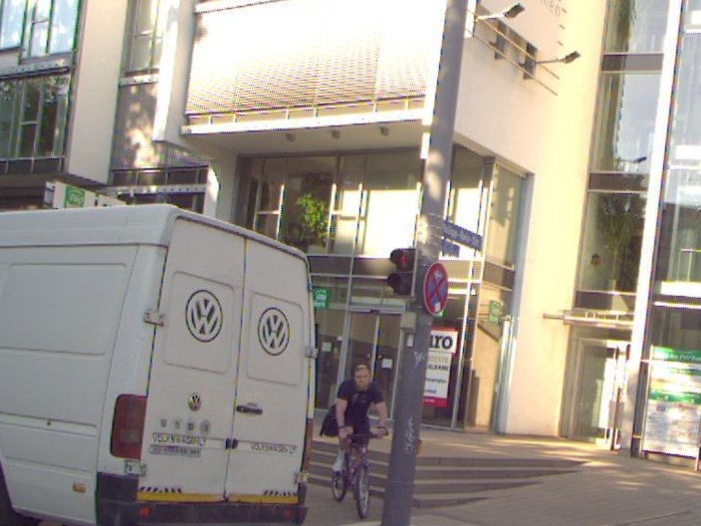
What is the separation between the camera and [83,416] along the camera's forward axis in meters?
6.56

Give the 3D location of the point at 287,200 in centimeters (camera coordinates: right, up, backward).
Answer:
(-188, 177, -3097)

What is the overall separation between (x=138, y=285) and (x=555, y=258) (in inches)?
802

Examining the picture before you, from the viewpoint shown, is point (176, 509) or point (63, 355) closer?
point (176, 509)

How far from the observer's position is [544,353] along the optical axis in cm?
2548

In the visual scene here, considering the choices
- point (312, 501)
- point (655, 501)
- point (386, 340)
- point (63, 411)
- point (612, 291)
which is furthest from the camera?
point (386, 340)

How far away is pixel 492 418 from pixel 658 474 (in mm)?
5649

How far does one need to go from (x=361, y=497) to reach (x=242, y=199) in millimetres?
18161

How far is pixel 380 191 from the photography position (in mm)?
26027

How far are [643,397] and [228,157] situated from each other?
13253mm

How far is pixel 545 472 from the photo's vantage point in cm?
1739

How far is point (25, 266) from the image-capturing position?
7.39 m

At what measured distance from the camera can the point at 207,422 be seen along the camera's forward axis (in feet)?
20.9

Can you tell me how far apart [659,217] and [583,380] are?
16.9 ft

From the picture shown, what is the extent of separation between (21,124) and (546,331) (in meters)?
18.0

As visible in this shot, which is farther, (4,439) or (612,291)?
(612,291)

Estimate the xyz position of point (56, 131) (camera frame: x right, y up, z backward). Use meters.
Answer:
(-9.01, 3.80, -32.21)

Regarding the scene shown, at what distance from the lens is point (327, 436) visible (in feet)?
24.0

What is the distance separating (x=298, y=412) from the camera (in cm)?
708

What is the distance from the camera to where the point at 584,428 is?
27.6 m

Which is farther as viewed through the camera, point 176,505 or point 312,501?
point 312,501

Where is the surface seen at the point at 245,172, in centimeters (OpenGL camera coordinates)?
(-296, 242, -2928)

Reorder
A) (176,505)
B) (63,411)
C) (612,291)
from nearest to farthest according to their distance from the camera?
1. (176,505)
2. (63,411)
3. (612,291)
